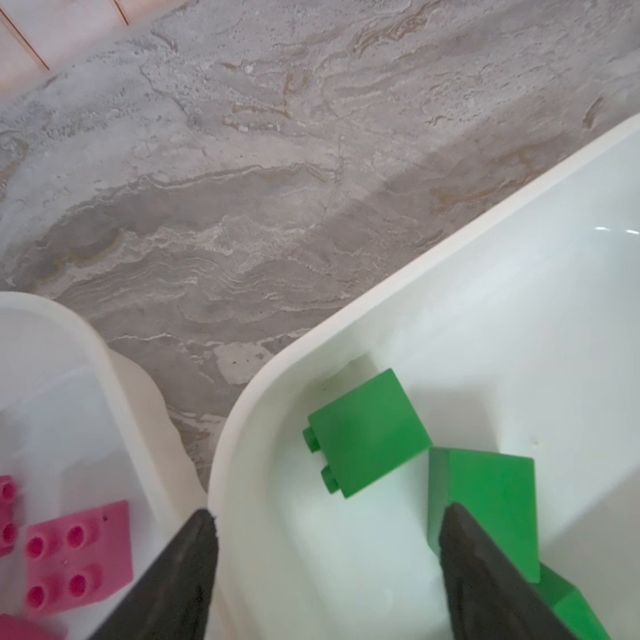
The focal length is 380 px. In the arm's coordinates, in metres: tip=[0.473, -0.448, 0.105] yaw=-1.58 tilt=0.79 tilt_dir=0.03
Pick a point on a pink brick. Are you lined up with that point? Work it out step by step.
Pink brick: at (77, 549)
Spot straight below the gripper: (330, 494)
Error right in the image: about -0.098 m
Error up in the image: about -0.016 m
Image right, in the arm's axes = (cos(yaw), sin(yaw)) = (cos(-1.58), sin(-1.58)) = (-0.009, -1.000)
Image up, in the arm's axes = (-sin(yaw), cos(yaw)) = (1.000, -0.009)
Move = error right * image right + error up * image up = -0.098 * (-0.009, -1.000) + (-0.016) * (1.000, -0.009) = (-0.015, 0.098) m
Target = tip + move = (0.473, -0.448) + (-0.015, 0.098) = (0.458, -0.350) m
Length of the move = sqrt((-0.015)^2 + 0.098^2) = 0.099 m
Lined up (within 0.02 m)? 0.099 >= 0.02, so no
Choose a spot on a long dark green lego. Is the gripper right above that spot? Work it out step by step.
Long dark green lego: at (366, 432)
Spot straight below the gripper: (330, 494)
Error right in the image: about 0.016 m
Error up in the image: about 0.023 m
Image right, in the arm's axes = (cos(yaw), sin(yaw)) = (cos(-1.58), sin(-1.58)) = (-0.009, -1.000)
Image up, in the arm's axes = (-sin(yaw), cos(yaw)) = (1.000, -0.009)
Move = error right * image right + error up * image up = 0.016 * (-0.009, -1.000) + 0.023 * (1.000, -0.009) = (0.023, -0.016) m
Target = tip + move = (0.473, -0.448) + (0.023, -0.016) = (0.496, -0.464) m
Length of the move = sqrt(0.023^2 + (-0.016)^2) = 0.028 m
Lined up (within 0.02 m)? 0.028 >= 0.02, so no
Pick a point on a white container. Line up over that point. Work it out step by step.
White container: at (638, 333)
Spot straight below the gripper: (330, 494)
Error right in the image: about 0.150 m
Error up in the image: about 0.065 m
Image right, in the arm's axes = (cos(yaw), sin(yaw)) = (cos(-1.58), sin(-1.58)) = (-0.009, -1.000)
Image up, in the arm's axes = (-sin(yaw), cos(yaw)) = (1.000, -0.009)
Move = error right * image right + error up * image up = 0.150 * (-0.009, -1.000) + 0.065 * (1.000, -0.009) = (0.064, -0.151) m
Target = tip + move = (0.473, -0.448) + (0.064, -0.151) = (0.537, -0.599) m
Length of the move = sqrt(0.064^2 + (-0.151)^2) = 0.164 m
Lined up before moving (within 0.02 m)? 0.164 >= 0.02, so no
